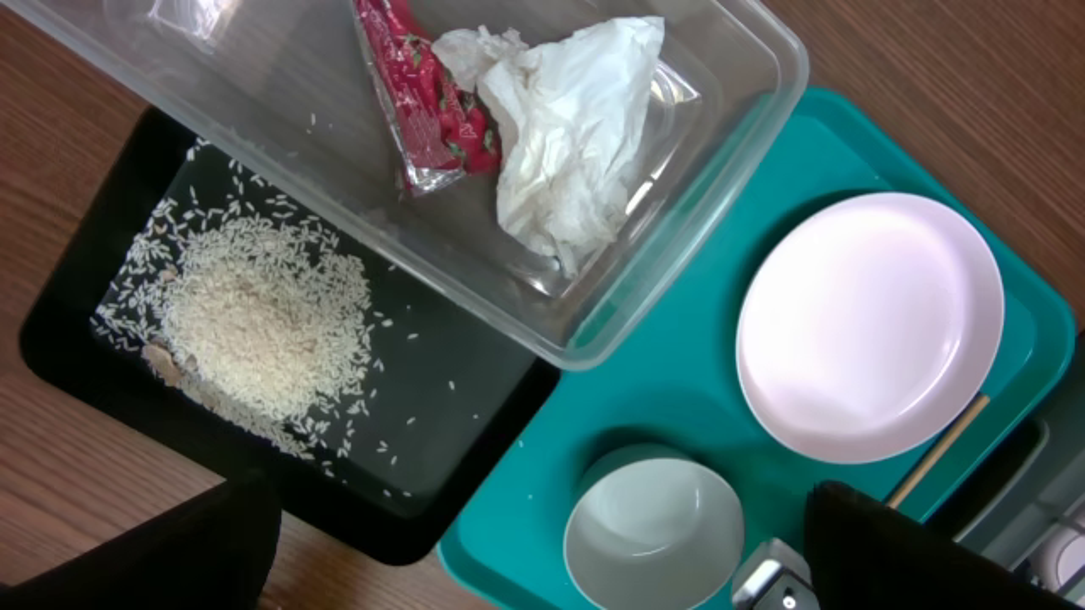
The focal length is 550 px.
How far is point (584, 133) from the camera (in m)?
0.30
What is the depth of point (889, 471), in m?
0.41
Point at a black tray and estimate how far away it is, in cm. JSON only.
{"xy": [394, 531], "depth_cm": 38.6}
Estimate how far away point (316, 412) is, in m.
0.37
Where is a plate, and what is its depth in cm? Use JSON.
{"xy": [875, 302], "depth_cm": 38.0}
